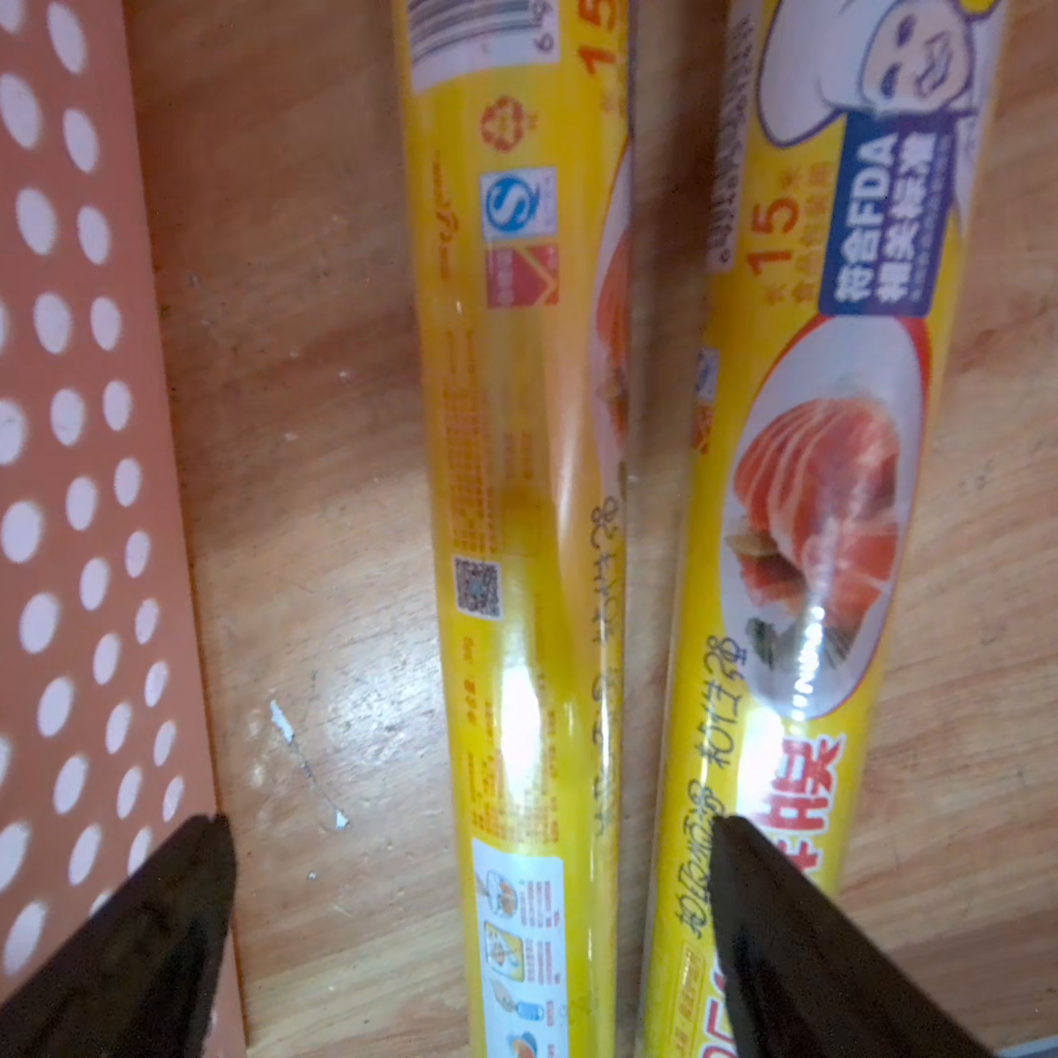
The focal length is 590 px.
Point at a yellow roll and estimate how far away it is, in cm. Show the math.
Location: (520, 460)
Opposite edges: (433, 529), (622, 527)
Apparent size = √((622 - 433)² + (529 - 527)²) = 189 px
True size ≈ 3.6 cm
Distance = focal length × true size / apparent size = 590 × 3.6 / 189 = 11.2 cm
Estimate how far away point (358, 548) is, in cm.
15.0
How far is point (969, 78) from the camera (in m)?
0.086
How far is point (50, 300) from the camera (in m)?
0.104
